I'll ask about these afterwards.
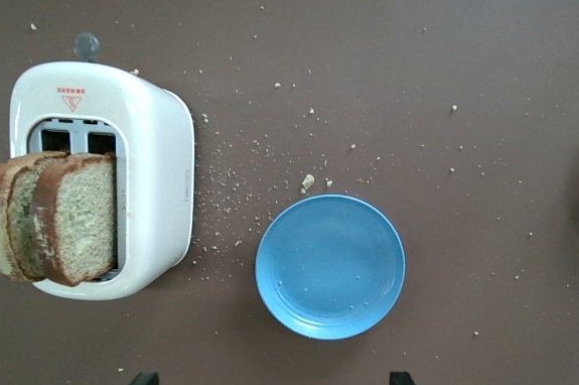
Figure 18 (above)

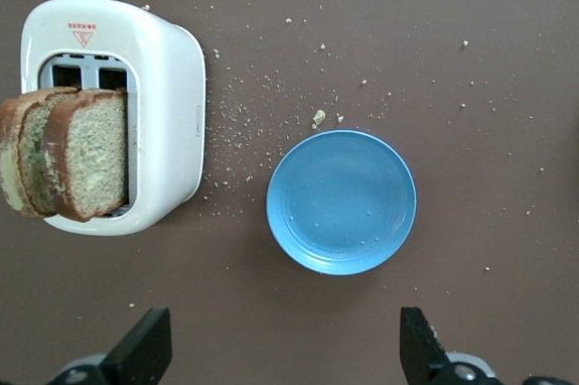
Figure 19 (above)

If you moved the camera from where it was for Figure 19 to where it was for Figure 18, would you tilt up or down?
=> Up
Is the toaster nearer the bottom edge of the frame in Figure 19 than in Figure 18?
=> No
